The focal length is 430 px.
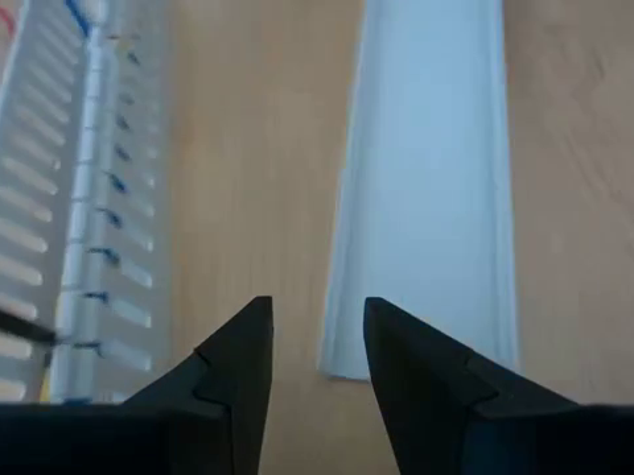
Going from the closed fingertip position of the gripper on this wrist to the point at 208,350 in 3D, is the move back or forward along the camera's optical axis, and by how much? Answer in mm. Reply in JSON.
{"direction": "back", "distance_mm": 37}

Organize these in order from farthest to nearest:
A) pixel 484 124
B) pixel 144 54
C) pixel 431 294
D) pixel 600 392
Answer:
pixel 144 54 > pixel 484 124 > pixel 431 294 > pixel 600 392

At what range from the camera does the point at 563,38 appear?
16.0cm

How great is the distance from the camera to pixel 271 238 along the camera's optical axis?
0.514 feet

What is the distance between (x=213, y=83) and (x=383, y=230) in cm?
11.6

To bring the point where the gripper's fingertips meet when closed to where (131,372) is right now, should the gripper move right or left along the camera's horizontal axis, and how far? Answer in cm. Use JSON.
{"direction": "left", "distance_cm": 6.0}

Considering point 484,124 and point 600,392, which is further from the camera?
point 484,124

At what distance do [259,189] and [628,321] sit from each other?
0.123m

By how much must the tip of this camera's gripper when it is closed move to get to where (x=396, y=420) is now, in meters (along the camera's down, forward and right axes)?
(0.017, -0.023, 0.014)

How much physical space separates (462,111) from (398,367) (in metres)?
0.108

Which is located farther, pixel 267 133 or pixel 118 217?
pixel 267 133

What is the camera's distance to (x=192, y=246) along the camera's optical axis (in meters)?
0.164

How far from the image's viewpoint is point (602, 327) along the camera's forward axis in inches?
4.63

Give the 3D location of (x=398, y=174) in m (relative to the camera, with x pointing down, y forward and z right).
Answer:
(-0.022, 0.154, 0.028)

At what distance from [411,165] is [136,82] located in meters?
0.126

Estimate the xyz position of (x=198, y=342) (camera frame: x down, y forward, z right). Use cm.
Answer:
(3.7, 14.6, -4.1)

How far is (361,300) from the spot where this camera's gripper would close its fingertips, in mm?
30

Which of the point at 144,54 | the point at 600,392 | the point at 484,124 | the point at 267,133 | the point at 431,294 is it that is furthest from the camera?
the point at 144,54

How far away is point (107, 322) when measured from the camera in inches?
4.96

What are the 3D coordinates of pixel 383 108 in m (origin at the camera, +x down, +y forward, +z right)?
(-0.050, 0.168, 0.025)

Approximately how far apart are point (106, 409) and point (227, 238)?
0.426 feet

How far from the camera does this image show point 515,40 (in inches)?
6.51

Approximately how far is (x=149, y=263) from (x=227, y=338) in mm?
88

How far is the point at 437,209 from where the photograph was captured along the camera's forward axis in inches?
5.68

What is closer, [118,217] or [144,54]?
[118,217]

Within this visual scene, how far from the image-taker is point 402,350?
0.083 metres

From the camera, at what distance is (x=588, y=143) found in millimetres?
141
